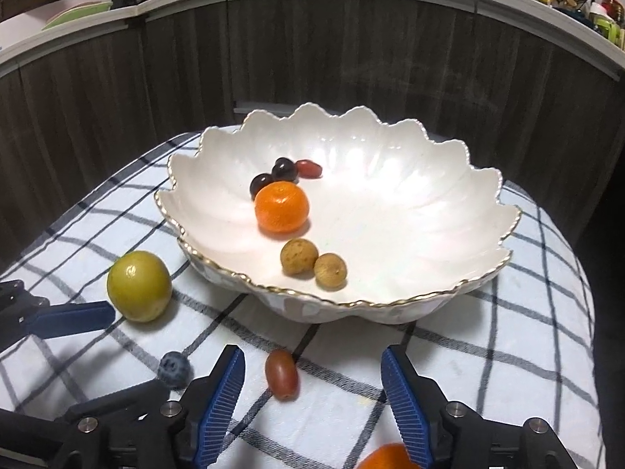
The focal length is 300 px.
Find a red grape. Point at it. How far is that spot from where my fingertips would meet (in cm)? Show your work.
Where the fingertips would meet: pixel (315, 352), depth ~ 12.9 cm
Red grape: pixel (282, 374), depth ~ 15.5 cm
Forward = object depth - fingertip depth = 15.5 - 12.9 = 2.6 cm
Right of the fingertips ~ -1.7 cm
Down from the fingertips ~ 2.0 cm
Straight-line distance = sqrt(forward**2 + right**2 + down**2) = sqrt(2.6**2 + (-1.7)**2 + 2.0**2) = 3.7 cm
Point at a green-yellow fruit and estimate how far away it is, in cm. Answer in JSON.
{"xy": [139, 285], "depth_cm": 16.6}
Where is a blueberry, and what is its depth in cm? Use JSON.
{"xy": [174, 369], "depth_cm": 15.3}
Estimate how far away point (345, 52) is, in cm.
53.8
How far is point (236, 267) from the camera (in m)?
0.212
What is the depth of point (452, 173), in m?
0.265
